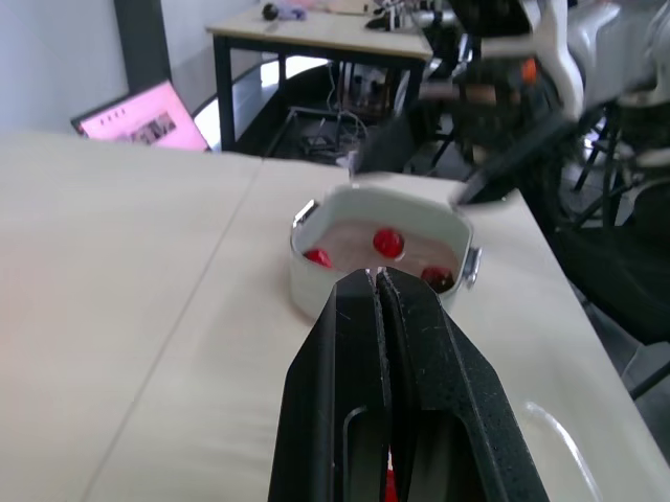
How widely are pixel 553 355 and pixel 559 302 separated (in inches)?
3.16

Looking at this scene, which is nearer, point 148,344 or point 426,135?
point 426,135

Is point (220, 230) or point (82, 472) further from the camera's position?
point (220, 230)

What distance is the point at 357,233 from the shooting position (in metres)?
0.429

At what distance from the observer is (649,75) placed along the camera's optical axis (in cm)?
26.1

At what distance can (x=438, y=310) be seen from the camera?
7.3 centimetres

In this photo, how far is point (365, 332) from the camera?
68mm

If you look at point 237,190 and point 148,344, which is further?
point 237,190

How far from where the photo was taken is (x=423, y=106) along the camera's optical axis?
239 millimetres

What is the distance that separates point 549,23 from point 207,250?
0.358m

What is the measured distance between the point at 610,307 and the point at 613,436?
2.467ft

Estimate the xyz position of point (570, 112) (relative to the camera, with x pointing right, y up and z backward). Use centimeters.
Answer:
(12.4, 7.3, -21.9)

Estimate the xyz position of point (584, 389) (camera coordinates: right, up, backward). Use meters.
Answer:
(0.208, -0.119, -0.346)

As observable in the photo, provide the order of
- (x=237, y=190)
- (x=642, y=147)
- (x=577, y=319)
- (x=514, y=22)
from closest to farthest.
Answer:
(x=514, y=22) → (x=642, y=147) → (x=577, y=319) → (x=237, y=190)

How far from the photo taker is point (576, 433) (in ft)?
1.016

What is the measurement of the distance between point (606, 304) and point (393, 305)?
3.510ft

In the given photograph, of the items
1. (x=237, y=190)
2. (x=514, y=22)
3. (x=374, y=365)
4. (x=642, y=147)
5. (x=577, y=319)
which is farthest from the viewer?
(x=237, y=190)

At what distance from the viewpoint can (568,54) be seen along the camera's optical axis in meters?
0.215

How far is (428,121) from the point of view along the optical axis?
242mm

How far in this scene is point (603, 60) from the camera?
9.33 inches

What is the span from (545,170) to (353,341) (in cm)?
21.4

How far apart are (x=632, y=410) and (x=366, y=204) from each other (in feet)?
0.970

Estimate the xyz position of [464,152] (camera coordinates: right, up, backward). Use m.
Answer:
(0.075, 0.058, -0.244)
